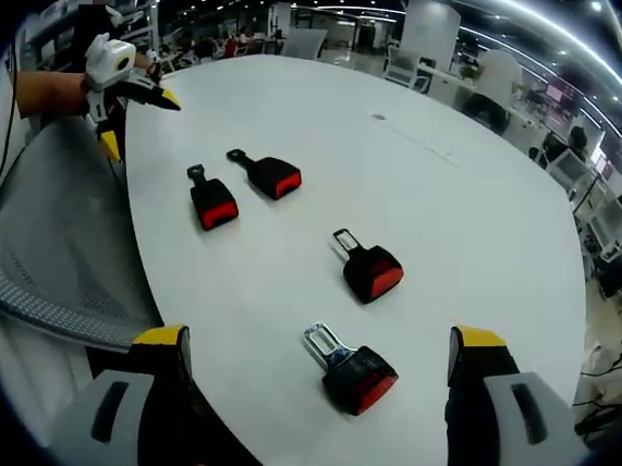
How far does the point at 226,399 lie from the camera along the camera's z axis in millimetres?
155

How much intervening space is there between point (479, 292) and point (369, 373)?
21.4 cm

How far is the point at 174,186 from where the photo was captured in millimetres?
343

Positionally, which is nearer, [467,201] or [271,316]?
[271,316]

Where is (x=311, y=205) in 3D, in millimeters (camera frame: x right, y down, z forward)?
(0, -41, 336)

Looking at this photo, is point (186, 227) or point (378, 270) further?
point (186, 227)

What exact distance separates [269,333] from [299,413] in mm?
83

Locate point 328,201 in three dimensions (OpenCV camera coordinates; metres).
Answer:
(0.026, -0.047, 0.346)

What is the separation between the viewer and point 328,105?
66.7cm

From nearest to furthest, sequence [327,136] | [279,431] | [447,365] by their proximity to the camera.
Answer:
[279,431] → [447,365] → [327,136]

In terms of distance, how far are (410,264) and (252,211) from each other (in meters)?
0.225

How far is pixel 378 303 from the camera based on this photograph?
9.36 inches

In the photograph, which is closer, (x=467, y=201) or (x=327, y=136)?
(x=467, y=201)

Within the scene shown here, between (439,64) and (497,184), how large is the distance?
2.864 meters

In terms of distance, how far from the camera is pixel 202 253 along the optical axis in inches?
10.24

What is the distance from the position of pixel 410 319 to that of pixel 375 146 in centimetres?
41.5

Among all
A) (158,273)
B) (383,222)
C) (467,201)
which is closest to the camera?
(158,273)

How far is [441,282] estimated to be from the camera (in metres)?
0.263

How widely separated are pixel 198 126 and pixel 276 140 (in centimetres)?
24.0

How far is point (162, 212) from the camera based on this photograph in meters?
0.299

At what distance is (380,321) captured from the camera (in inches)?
8.78

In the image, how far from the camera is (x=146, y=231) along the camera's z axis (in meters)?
0.272

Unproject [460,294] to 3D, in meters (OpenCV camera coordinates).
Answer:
(0.196, 0.080, 0.251)
